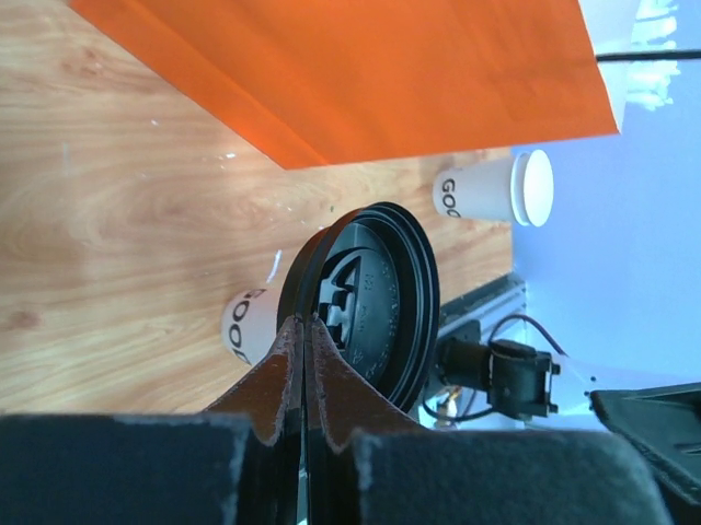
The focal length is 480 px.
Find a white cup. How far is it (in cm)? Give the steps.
Position in the image: (498, 190)
Opposite edges: (433, 188), (553, 188)
Size in pixels = 553 - 433 = 120 px
Actual size ≈ 14.3 cm
Depth = focal length × actual size / size in pixels = 480 × 14.3 / 120 = 57.2 cm
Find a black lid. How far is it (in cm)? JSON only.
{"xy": [363, 276], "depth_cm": 18.6}
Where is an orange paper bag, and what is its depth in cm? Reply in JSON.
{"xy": [343, 81], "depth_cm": 28.8}
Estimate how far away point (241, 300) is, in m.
0.39
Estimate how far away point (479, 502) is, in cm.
3.1
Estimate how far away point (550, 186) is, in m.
0.58
